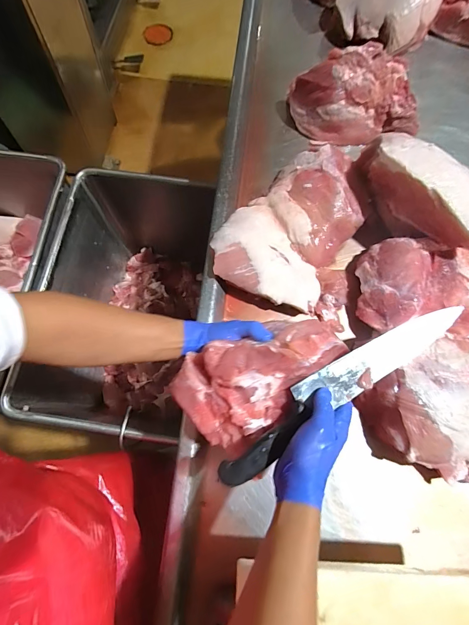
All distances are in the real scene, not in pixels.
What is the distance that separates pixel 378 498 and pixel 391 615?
0.166 meters

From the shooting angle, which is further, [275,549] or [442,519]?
[442,519]

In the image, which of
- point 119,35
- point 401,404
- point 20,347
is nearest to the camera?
point 20,347

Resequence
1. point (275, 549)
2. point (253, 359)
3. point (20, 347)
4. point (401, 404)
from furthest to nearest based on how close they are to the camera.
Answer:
1. point (401, 404)
2. point (253, 359)
3. point (20, 347)
4. point (275, 549)

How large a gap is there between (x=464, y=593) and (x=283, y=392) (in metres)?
0.275

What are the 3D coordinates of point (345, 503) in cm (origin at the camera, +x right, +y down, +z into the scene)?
(16.4, 28.3, 47.2)

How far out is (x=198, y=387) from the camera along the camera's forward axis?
423mm

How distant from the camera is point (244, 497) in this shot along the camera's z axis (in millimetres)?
481

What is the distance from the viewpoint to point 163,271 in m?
1.222

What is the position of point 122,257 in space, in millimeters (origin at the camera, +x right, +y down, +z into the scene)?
(-416, -205, 1178)

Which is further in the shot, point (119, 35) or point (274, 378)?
point (119, 35)

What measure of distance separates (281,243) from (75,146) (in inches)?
55.64

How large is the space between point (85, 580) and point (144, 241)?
103.6cm

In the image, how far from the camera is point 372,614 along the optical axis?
0.332 meters

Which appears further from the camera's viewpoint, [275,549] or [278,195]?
[278,195]

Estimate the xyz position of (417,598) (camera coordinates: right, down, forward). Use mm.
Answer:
(193, 303, 337)

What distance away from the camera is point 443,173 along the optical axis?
18.93 inches

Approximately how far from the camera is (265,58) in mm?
730

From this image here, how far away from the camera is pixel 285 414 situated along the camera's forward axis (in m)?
0.405

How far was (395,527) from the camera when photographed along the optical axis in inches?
18.52

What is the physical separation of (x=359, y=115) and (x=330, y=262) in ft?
0.993

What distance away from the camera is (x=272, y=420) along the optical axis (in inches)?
16.02

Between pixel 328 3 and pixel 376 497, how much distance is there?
1070mm
